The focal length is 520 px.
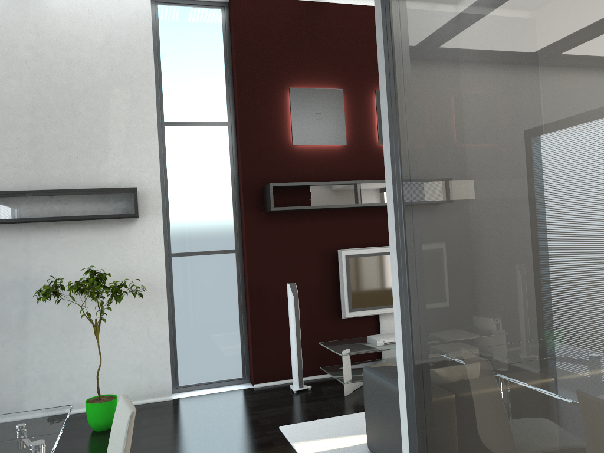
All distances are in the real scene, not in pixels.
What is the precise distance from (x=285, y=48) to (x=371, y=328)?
139 inches

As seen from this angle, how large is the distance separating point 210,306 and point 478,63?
5.14 metres

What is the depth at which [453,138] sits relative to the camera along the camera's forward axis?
1420 mm

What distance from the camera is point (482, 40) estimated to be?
1.28m

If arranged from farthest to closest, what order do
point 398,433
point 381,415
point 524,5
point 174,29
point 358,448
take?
point 174,29 > point 358,448 > point 381,415 > point 398,433 > point 524,5

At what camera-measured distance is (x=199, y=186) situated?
605 cm

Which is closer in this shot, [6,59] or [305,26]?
[6,59]

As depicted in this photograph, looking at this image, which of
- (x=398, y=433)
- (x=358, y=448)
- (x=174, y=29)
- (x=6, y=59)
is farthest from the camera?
(x=174, y=29)

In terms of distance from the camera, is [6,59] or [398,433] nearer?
[398,433]

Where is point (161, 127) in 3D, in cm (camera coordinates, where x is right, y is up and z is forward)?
(-159, 113, 595)

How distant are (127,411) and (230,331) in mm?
3800

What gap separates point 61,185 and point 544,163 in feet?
17.3

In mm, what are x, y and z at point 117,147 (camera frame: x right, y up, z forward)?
(-1980, 849, 5600)

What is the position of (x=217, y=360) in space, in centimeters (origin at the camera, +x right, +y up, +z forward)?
(-98, -154, 604)

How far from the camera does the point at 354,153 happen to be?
6395mm

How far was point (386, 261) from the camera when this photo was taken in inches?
246

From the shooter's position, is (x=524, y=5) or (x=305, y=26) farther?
(x=305, y=26)

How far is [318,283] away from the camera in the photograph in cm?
620

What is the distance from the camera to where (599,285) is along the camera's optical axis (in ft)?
3.25

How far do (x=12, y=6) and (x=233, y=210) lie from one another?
3.09 meters

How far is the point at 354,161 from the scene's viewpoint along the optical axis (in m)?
6.39

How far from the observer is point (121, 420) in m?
2.35

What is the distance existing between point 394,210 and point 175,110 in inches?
188
